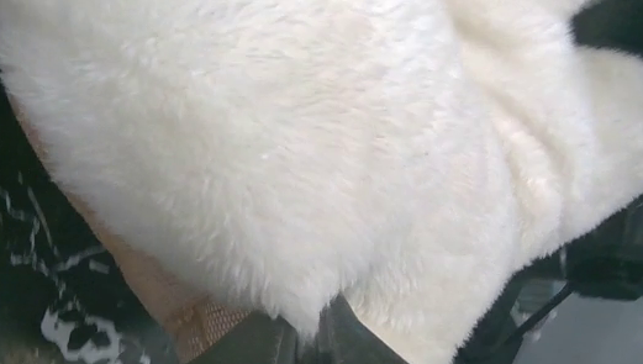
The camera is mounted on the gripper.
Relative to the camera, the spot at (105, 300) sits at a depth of 27.1 centimeters.
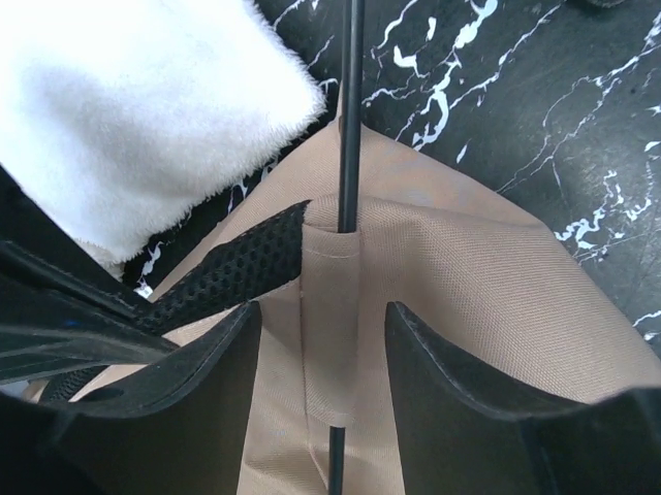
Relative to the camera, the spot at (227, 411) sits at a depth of 9.8 centimeters.
